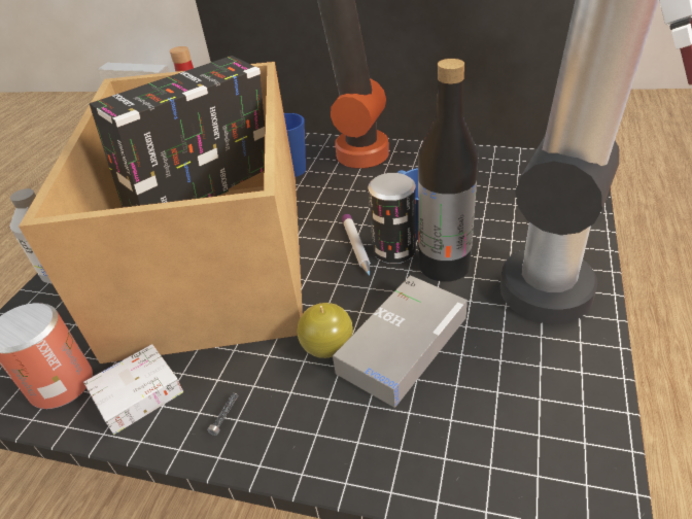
Give me the range from the camera to the box seen at (184, 134).
The box seen at (184, 134) is at a depth of 73.5 centimeters.
Distance from camera to the spot at (428, 454): does it exceed 25 centimeters? (yes/no)
yes
Tell me the distance from the camera to the can seen at (392, 217).
Looking through the camera, the can seen at (392, 217) is about 76.8 centimeters away.
Range to the spot at (120, 289)?
The spot at (120, 289) is at a depth of 65.9 centimeters.
Depth ordering question: the spot at (358, 0) in front of the spot at (226, 295) relative to the camera? (yes/no)
no
How much distance separates the camera from the spot at (1, 244)?
The depth of the spot at (1, 244) is 250.1 centimeters.
The can seen at (392, 217) from the box seen at (184, 134), distance?
The Euclidean distance from the can seen at (392, 217) to the box seen at (184, 134) measures 29.3 centimeters.
Estimate the true distance between the spot at (239, 44) and the spot at (1, 244).
Taking depth into account, the spot at (239, 44) and the spot at (1, 244) are 180.2 centimeters apart.
